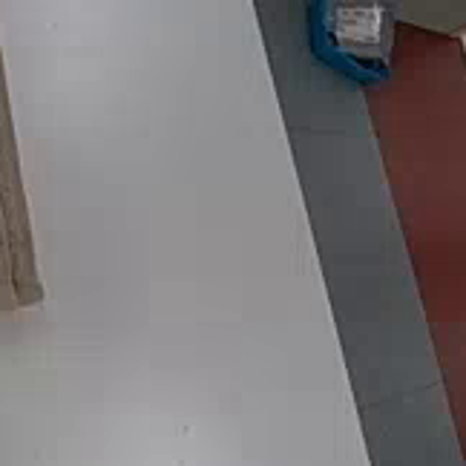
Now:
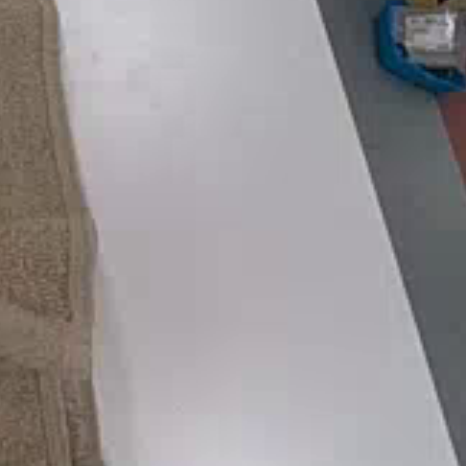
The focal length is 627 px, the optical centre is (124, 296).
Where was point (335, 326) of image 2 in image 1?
[250, 270]
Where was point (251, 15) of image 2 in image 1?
[190, 1]
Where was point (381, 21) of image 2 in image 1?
[314, 10]
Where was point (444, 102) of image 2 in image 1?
[370, 92]
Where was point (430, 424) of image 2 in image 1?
[325, 354]
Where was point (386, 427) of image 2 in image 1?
[289, 354]
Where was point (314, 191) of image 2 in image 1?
[238, 156]
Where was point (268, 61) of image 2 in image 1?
[203, 42]
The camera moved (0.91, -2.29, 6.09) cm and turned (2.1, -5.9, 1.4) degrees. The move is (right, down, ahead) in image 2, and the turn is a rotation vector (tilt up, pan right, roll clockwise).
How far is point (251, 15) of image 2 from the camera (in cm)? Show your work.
Same point in image 1: (190, 1)
Lens distortion: small
Without the rotation = (190, 1) rotated by (-2.1, 5.9, -1.4) degrees = (248, 22)
Parallax in y = 22 - 15 = 7 px, too small to triangulate
Depth by eye ≈ 40.2 cm
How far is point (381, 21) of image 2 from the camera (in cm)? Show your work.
Same point in image 1: (314, 10)
Lens distortion: small
Without the rotation = (314, 10) rotated by (-2.1, 5.9, -1.4) degrees = (376, 22)
Parallax in x = 376 - 381 = -5 px, too small to triangulate
Depth by eye ≈ 186.4 cm
